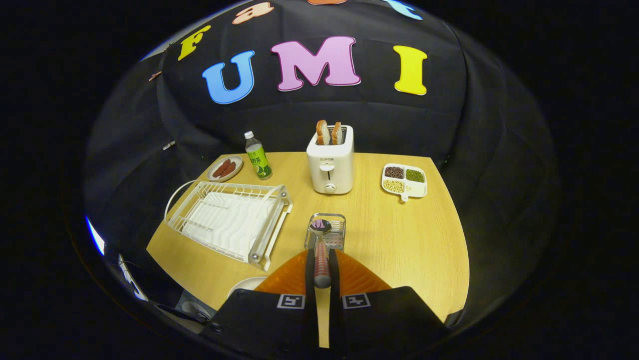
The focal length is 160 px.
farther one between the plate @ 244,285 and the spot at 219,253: the spot at 219,253
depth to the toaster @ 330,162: 40.2 centimetres
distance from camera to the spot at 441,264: 25.6 centimetres
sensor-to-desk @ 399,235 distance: 34.4 centimetres
